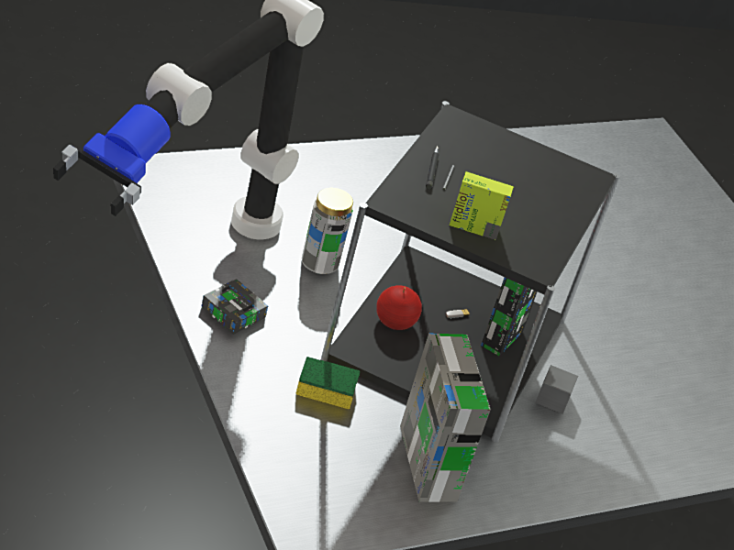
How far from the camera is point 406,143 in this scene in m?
3.122

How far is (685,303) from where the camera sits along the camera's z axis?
2913 mm

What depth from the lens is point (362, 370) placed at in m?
2.580

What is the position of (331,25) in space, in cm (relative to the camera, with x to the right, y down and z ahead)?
(-10.8, -76.6, 484.0)

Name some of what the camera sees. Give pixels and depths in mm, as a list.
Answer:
- box [234,306]: 2617 mm

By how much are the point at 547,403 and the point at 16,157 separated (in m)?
1.932

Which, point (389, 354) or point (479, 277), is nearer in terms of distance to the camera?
point (389, 354)

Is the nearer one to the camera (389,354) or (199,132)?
(389,354)

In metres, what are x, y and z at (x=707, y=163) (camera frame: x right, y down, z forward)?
(1.010, -0.330, 4.679)

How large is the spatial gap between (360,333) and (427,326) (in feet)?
0.405

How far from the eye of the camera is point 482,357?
2.661 metres

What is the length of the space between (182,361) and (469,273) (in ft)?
3.312

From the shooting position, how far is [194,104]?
2.440 metres

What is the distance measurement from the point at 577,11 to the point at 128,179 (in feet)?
10.154

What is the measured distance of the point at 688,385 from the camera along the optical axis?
8.991ft

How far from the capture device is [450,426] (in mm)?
2303

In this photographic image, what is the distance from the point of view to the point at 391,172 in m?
2.471
